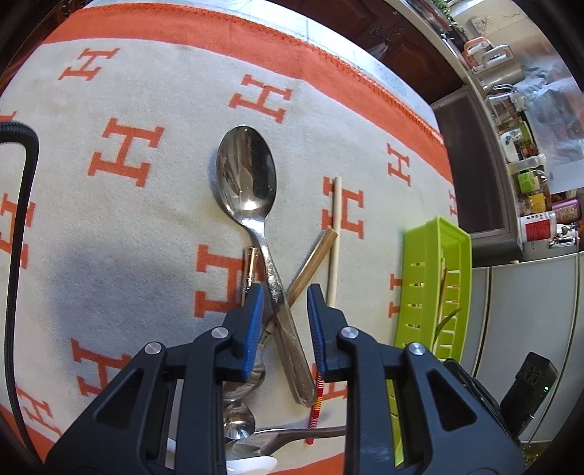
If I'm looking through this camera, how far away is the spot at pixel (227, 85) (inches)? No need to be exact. about 6in
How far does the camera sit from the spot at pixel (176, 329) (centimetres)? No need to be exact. about 11cm
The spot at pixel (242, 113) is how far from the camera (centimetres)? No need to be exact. about 15cm
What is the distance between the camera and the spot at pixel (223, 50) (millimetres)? about 154mm
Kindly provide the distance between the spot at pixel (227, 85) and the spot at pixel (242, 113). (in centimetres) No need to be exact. about 3cm
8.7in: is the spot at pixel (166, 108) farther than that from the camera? no
